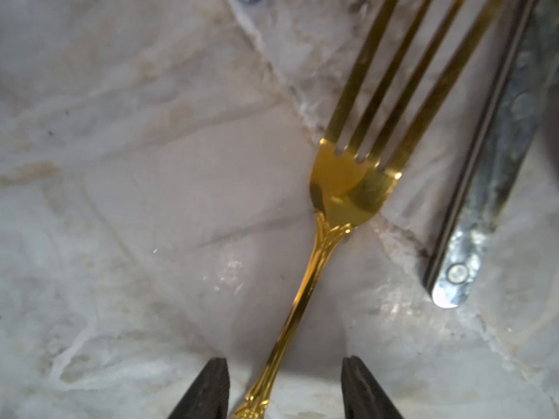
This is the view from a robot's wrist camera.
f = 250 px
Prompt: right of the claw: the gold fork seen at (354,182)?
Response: yes

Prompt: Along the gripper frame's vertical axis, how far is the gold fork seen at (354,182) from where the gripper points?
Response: up by 63mm

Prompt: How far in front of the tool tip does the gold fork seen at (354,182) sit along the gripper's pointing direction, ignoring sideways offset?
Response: 16mm

